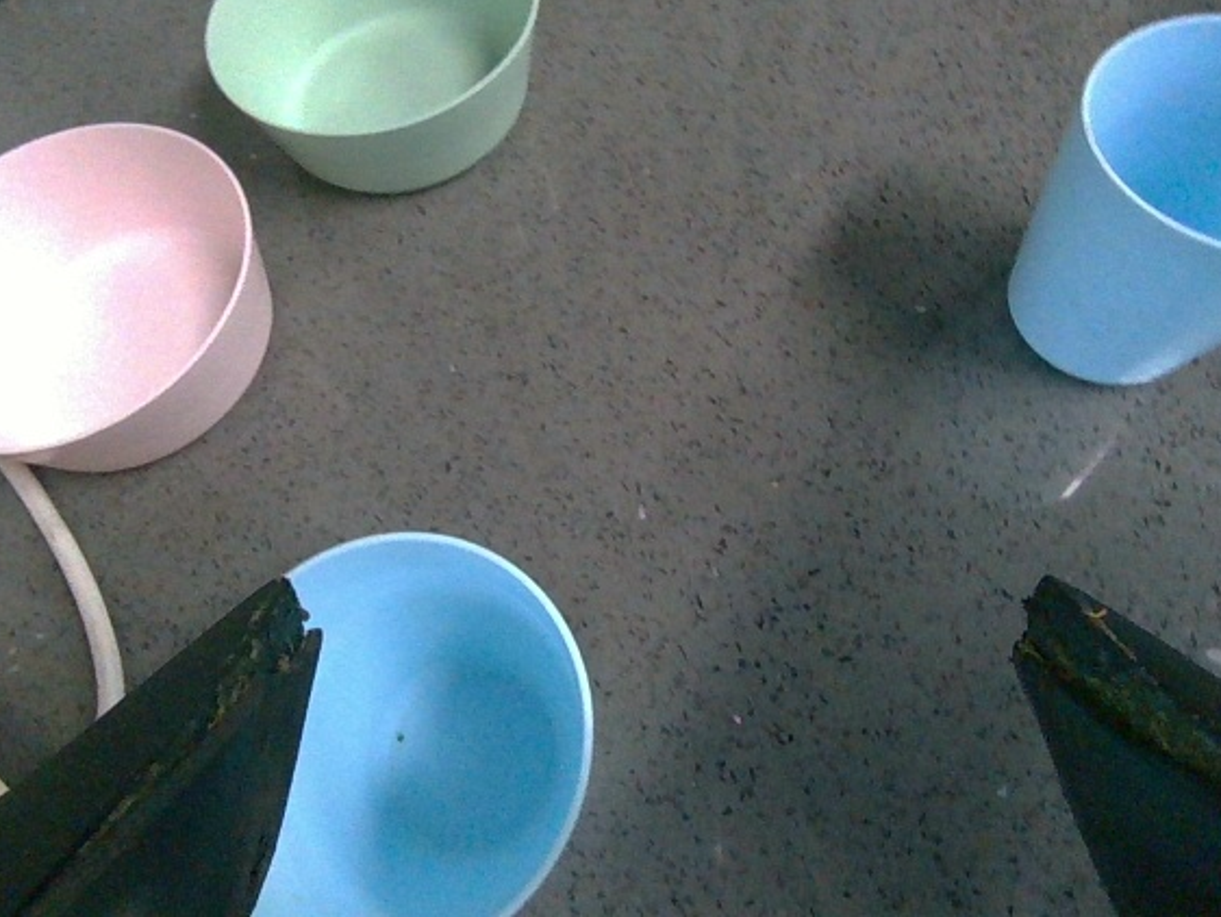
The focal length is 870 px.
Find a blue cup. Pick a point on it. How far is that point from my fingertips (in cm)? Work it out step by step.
Where the fingertips would meet: at (646, 590), depth ≈ 10.2 cm
Blue cup: at (1139, 274), depth ≈ 21.2 cm
Ahead = object depth - fingertip depth = 21.2 - 10.2 = 11.0 cm
Right of the fingertips ≈ 13.2 cm
Down from the fingertips ≈ -5.4 cm
Total distance = √(ahead² + right² + down²) = √(11.0² + 13.2² + (-5.4)²) = 18.0 cm
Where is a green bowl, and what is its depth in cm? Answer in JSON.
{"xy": [370, 35], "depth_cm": 35.8}
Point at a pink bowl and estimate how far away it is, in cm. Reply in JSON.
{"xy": [77, 303], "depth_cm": 30.9}
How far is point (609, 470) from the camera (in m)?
0.269
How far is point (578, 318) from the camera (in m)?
0.294
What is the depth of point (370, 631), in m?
0.212
